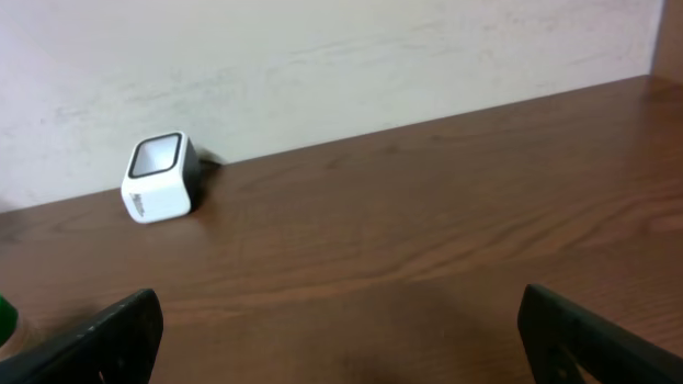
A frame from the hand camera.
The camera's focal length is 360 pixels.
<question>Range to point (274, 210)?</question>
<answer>Point (274, 210) is at a depth of 46.5 centimetres.</answer>
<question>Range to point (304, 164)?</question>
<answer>Point (304, 164) is at a depth of 56.4 centimetres.</answer>
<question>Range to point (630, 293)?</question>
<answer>Point (630, 293) is at a depth of 27.3 centimetres.</answer>
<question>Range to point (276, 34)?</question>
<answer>Point (276, 34) is at a depth of 52.5 centimetres.</answer>
